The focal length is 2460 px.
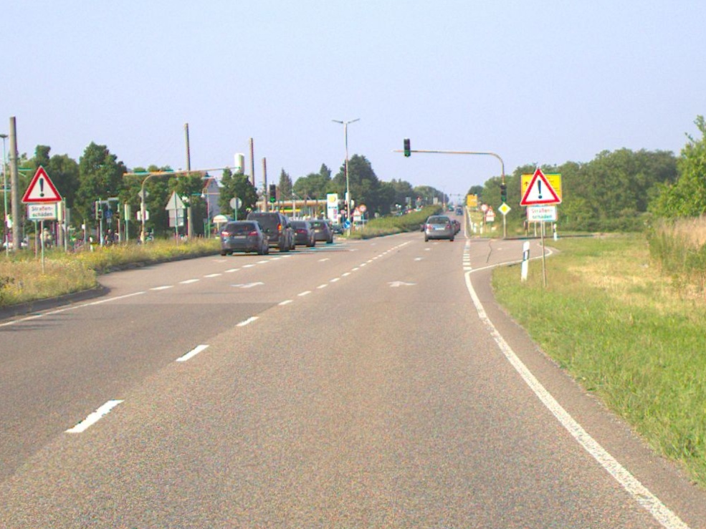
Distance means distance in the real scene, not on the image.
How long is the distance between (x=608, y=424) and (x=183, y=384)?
5.38m

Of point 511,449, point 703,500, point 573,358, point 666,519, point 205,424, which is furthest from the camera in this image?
point 573,358

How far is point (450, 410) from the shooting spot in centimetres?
1882

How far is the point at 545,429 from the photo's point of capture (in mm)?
17489

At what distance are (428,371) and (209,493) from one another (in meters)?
10.5

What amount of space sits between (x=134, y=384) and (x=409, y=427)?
5058mm

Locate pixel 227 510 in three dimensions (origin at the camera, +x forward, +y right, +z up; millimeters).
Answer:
(12615, -645, -1253)

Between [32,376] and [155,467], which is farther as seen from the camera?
[32,376]

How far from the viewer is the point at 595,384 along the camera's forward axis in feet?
72.5

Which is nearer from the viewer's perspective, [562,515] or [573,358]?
[562,515]

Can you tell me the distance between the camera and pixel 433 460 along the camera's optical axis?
15.1 metres

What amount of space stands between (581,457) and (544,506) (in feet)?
8.87

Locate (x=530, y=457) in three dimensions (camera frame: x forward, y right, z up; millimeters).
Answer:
(15483, 1121, -1206)

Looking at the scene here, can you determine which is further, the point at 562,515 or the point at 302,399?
the point at 302,399

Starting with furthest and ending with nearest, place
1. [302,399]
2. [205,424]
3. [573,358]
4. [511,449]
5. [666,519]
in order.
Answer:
[573,358], [302,399], [205,424], [511,449], [666,519]

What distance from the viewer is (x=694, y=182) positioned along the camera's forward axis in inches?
2730

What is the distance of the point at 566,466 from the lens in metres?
14.9

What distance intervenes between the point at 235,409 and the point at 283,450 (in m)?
3.44

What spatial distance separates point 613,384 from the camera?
21172 mm

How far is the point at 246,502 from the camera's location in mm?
12984

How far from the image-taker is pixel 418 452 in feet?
51.3

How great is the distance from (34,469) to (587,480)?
10.7 feet

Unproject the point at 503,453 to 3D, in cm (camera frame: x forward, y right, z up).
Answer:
(1556, 96, -119)
